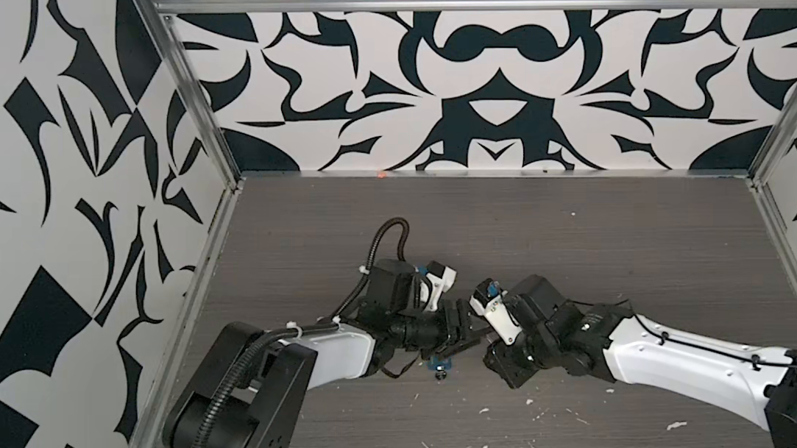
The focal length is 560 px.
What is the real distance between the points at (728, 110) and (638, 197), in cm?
25.3
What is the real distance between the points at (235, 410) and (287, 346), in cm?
6.8
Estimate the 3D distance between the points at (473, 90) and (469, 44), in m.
0.108
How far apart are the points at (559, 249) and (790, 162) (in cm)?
55.0
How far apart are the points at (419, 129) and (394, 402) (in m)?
0.573
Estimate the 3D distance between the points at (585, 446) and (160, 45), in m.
1.009
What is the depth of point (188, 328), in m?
1.045
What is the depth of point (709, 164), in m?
1.285
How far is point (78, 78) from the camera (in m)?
0.791
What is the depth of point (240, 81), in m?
1.103
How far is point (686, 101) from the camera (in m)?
1.153
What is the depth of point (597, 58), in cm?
107.8
